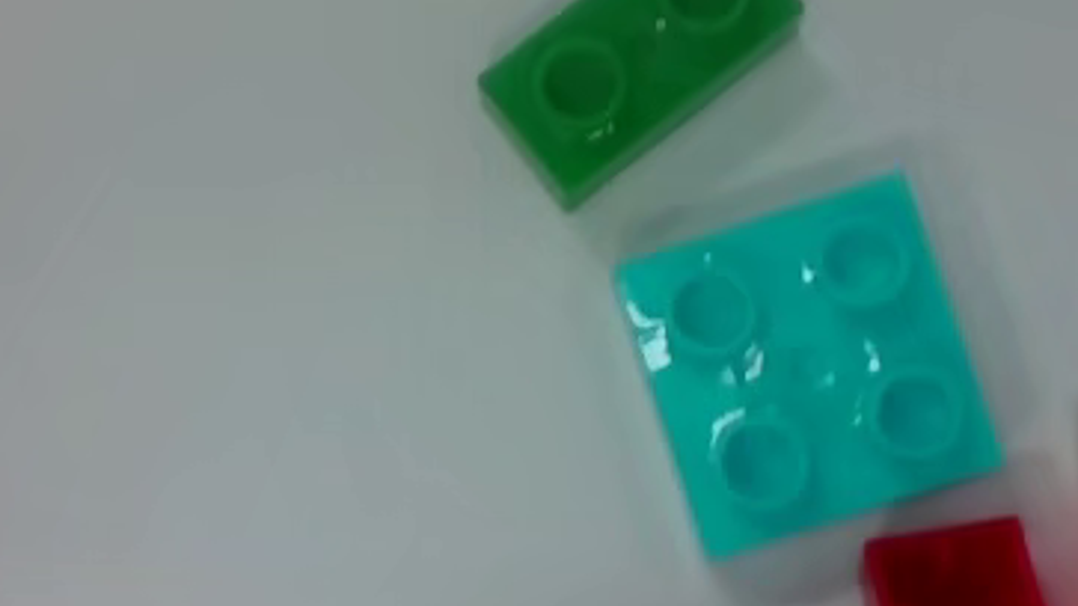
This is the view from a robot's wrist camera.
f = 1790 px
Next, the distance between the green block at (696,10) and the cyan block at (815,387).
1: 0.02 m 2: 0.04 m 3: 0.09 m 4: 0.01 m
2
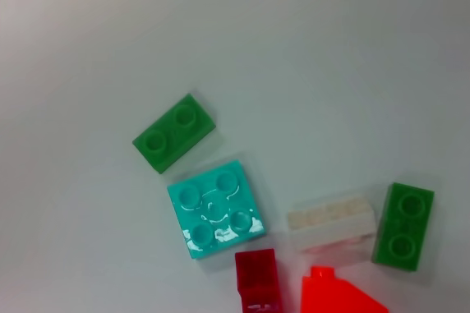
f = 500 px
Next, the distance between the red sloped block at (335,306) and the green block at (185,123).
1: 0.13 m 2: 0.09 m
2
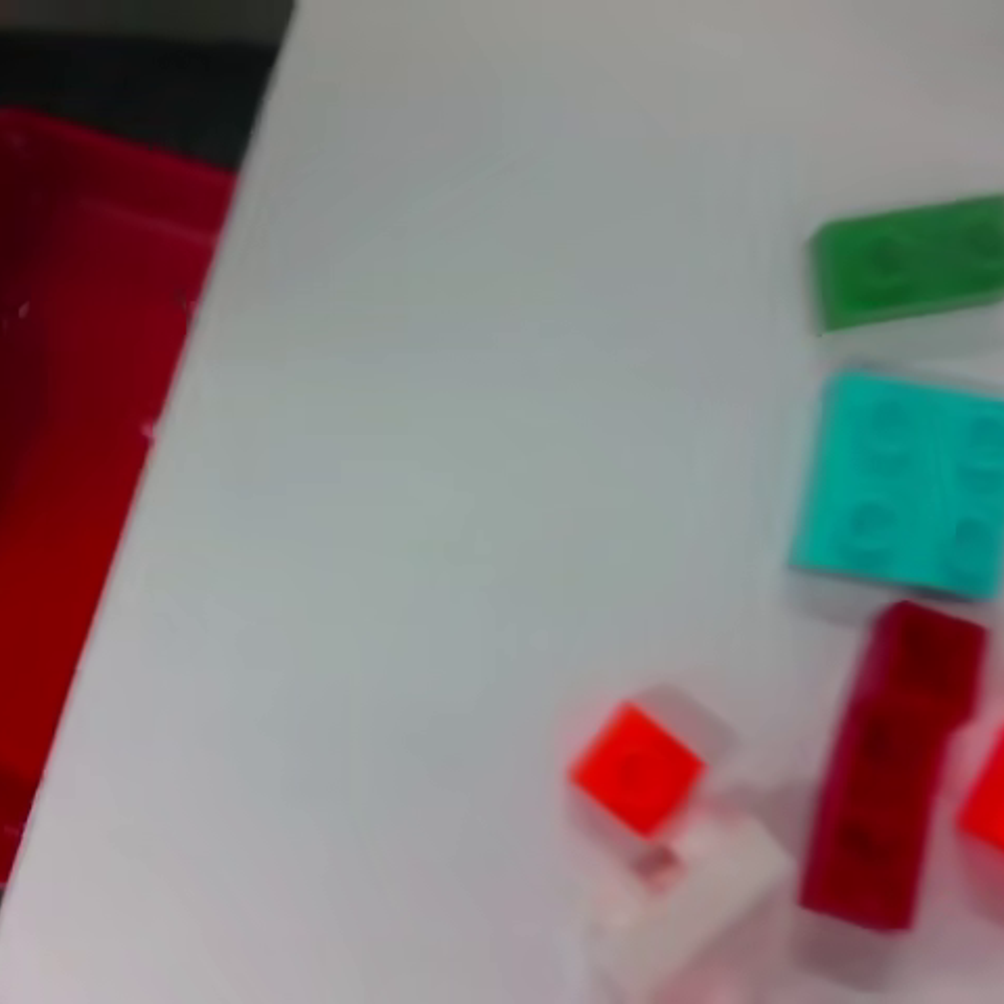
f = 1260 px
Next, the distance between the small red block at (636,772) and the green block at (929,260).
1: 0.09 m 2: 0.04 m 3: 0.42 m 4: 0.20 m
1
